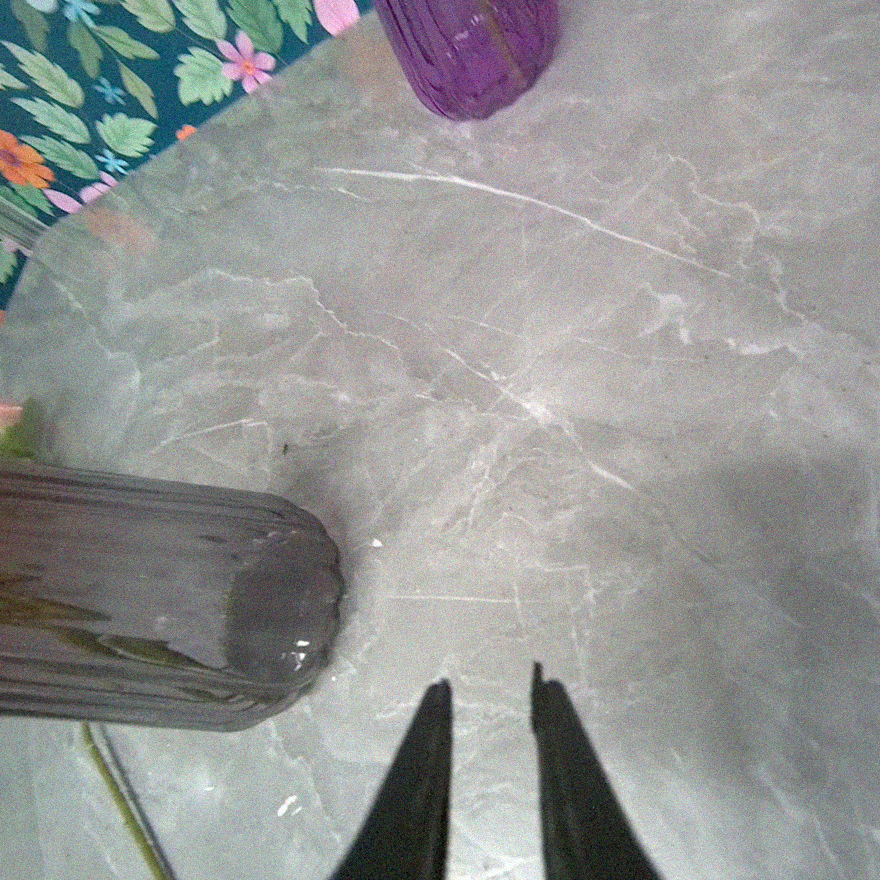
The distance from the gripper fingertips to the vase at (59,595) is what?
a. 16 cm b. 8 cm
a.

